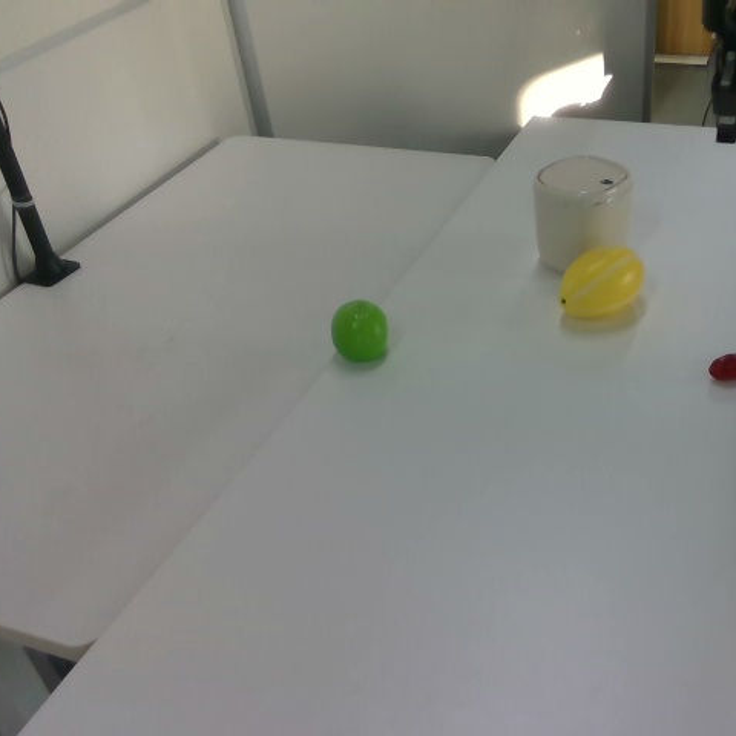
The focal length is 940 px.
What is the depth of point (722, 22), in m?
0.922
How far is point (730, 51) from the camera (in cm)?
93.7
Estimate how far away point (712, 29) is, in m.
0.936
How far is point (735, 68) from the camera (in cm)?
94.5
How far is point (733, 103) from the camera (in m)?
0.960
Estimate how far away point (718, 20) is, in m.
0.925
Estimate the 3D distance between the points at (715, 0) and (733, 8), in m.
0.020
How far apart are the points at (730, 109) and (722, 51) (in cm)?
6.5
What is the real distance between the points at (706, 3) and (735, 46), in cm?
5.1
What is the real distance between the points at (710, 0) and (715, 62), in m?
0.066
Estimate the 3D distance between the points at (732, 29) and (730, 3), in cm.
2.5
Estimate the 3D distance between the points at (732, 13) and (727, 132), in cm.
13.8
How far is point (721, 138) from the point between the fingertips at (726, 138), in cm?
1.6
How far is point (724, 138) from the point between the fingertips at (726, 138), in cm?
1.6
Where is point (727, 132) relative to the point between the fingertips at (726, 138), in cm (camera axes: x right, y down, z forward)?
-0.4, -0.1, -2.2
